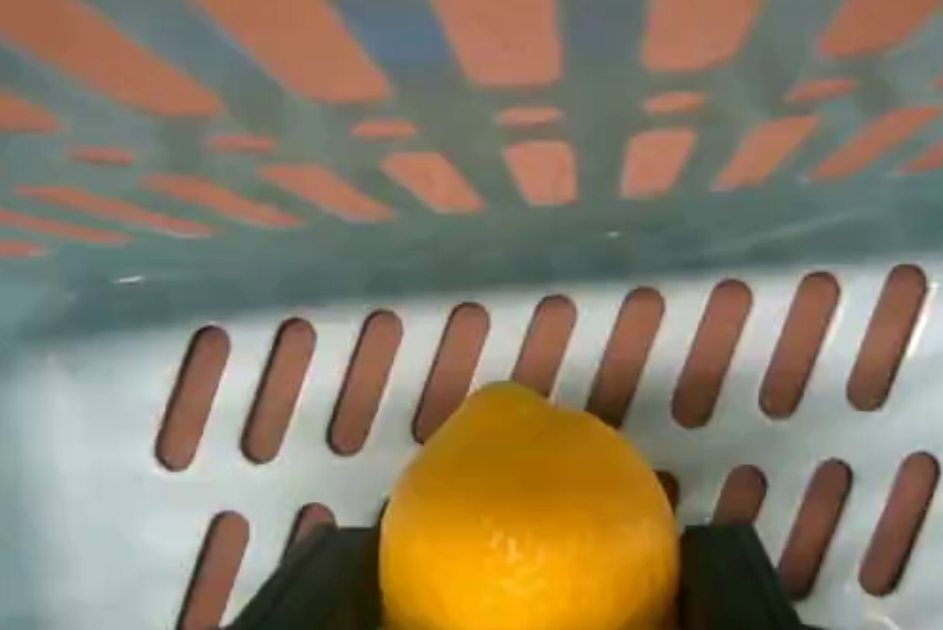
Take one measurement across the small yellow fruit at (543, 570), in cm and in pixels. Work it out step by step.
Real span: about 5.1 cm
Edges: (379, 570), (679, 570)
Span in pixels = 679 - 379 = 300 px
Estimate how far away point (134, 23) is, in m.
0.068
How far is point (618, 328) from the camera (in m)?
0.183
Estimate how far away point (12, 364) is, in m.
0.176
